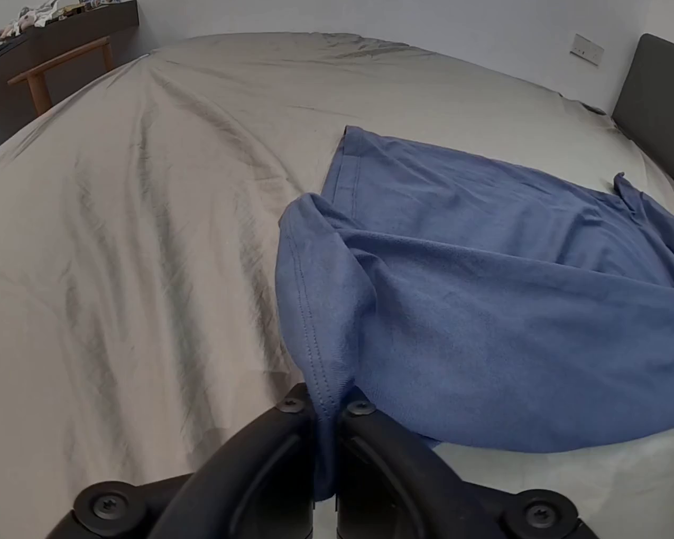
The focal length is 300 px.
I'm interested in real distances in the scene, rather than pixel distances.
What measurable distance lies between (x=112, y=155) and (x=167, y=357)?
303mm

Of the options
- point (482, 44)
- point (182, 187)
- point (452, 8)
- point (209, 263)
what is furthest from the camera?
point (482, 44)

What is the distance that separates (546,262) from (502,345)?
9.2 cm

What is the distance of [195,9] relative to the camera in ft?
2.808

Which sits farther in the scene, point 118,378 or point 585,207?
point 585,207

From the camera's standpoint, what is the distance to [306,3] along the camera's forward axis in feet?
2.785

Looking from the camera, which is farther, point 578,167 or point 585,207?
point 578,167

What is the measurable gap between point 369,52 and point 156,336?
93.4 cm

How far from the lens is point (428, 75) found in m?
0.634

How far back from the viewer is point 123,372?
0.150 m

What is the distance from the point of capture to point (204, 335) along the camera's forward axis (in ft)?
0.571

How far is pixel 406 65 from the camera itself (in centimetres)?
68.8

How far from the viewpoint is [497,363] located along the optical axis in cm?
16.8

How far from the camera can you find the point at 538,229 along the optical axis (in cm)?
26.8

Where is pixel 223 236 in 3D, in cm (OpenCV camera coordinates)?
(-8.9, -2.6, 22.6)

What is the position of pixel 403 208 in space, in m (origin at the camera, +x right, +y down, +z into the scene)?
(0.061, -0.055, 0.265)

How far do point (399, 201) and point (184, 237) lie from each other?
0.192 m

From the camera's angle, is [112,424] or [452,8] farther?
[452,8]

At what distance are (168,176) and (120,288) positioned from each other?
0.141 m

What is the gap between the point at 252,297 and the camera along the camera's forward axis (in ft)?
0.639

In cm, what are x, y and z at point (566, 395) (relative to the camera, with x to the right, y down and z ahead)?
(15.5, 8.7, 15.4)

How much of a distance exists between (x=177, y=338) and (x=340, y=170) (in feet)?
0.717

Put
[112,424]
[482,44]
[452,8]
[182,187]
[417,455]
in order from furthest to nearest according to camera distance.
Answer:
[482,44]
[452,8]
[182,187]
[112,424]
[417,455]
